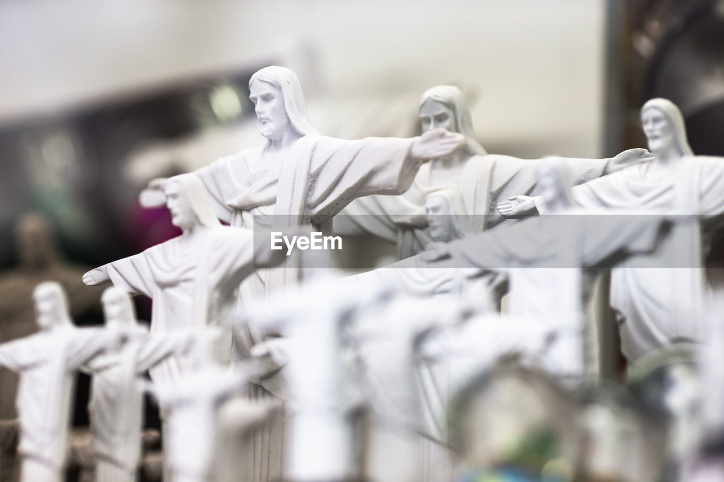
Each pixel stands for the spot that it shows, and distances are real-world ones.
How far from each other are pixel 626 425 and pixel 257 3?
647 centimetres

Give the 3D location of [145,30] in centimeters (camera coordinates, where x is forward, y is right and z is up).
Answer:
(911, -188, 183)

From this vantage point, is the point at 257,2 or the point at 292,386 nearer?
the point at 292,386

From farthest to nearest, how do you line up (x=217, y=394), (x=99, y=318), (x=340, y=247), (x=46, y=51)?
(x=46, y=51) > (x=99, y=318) > (x=340, y=247) > (x=217, y=394)

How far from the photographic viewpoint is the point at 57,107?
30.6 feet

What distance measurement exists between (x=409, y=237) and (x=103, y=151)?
520cm

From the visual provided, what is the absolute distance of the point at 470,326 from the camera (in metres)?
3.55

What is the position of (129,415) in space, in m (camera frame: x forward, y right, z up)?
(4.03, -0.89, -0.67)

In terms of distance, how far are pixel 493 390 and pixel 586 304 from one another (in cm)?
74

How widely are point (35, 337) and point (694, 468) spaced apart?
105 inches

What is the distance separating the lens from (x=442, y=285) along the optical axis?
3.96 meters

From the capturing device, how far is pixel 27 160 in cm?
932

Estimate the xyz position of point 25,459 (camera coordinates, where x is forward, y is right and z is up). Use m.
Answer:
(4.07, -1.31, -0.85)

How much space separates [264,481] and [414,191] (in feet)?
4.74

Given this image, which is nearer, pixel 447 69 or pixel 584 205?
pixel 584 205

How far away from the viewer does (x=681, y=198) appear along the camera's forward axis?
3773mm

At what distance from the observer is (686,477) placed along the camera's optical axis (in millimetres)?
2898

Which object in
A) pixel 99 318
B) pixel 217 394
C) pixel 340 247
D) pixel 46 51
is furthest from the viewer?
pixel 46 51

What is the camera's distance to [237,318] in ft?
13.6

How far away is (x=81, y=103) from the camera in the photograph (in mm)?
9281

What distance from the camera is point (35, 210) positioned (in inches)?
358

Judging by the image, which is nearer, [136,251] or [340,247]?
[340,247]

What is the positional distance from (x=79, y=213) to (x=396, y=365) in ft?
19.9
